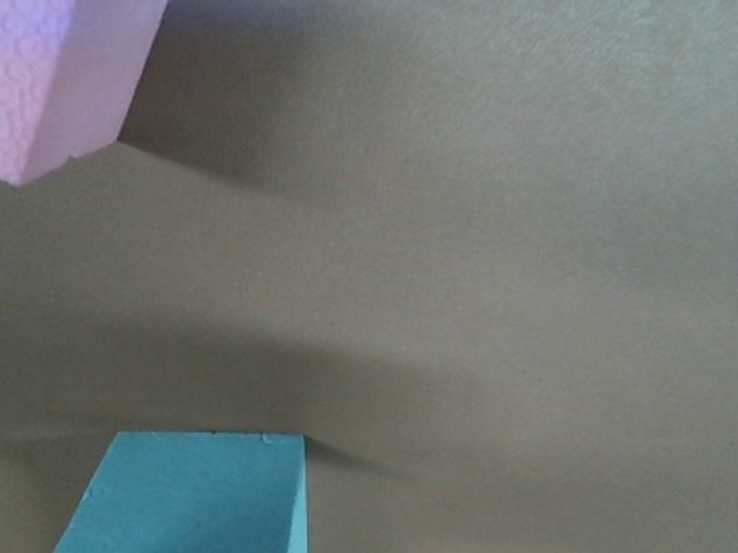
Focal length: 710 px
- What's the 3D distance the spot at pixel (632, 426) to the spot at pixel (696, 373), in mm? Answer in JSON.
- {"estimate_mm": 24}
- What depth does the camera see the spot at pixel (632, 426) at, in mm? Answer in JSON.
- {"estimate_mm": 216}
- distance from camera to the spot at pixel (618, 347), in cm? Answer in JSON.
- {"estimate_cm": 20.7}
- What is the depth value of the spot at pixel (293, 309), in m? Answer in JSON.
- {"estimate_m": 0.200}
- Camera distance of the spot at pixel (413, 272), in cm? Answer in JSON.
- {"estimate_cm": 19.8}
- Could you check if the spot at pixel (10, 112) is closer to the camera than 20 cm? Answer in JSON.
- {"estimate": true}
